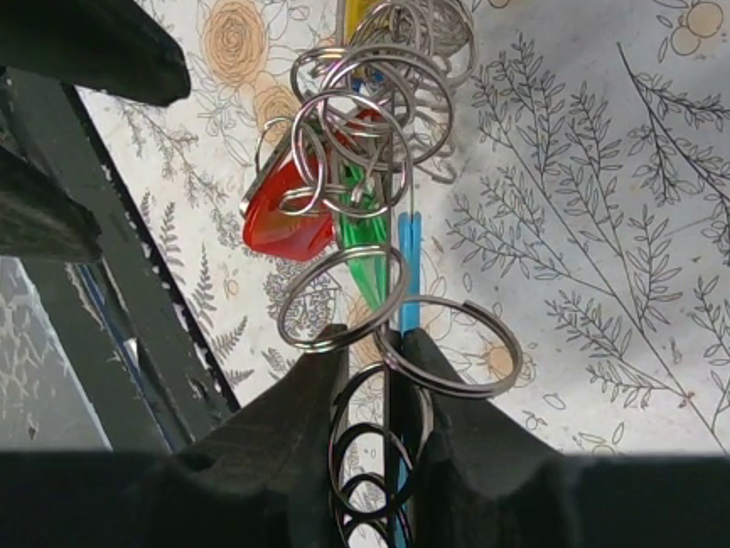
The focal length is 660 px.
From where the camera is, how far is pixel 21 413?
19.34 inches

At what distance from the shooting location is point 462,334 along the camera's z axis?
0.261 m

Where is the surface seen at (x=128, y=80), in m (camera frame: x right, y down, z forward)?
(-0.042, -0.034, 0.116)

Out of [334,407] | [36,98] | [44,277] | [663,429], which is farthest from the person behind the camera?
[44,277]

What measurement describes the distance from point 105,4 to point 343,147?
0.156ft

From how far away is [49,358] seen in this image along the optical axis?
445 millimetres

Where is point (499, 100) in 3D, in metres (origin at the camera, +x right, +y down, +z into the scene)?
(0.048, -0.061, 0.231)

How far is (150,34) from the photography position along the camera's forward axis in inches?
4.28

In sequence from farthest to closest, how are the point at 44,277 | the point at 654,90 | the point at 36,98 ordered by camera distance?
1. the point at 44,277
2. the point at 36,98
3. the point at 654,90

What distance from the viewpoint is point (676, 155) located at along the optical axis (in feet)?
0.662

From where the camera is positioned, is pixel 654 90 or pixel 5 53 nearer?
pixel 5 53

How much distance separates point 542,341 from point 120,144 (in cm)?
24.8

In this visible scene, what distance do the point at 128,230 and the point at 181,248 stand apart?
4.2cm

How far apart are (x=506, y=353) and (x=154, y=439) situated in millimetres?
238

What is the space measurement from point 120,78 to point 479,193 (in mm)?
153

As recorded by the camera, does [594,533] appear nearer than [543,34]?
Yes

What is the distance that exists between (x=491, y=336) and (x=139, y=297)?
216mm

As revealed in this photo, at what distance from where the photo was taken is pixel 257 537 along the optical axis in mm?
50

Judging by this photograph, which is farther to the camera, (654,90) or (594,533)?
(654,90)

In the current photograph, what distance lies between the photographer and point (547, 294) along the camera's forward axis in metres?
0.237

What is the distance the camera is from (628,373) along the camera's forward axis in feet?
0.743

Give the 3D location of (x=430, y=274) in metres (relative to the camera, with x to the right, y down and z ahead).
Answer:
(0.026, 0.000, 0.263)

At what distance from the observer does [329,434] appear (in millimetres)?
92
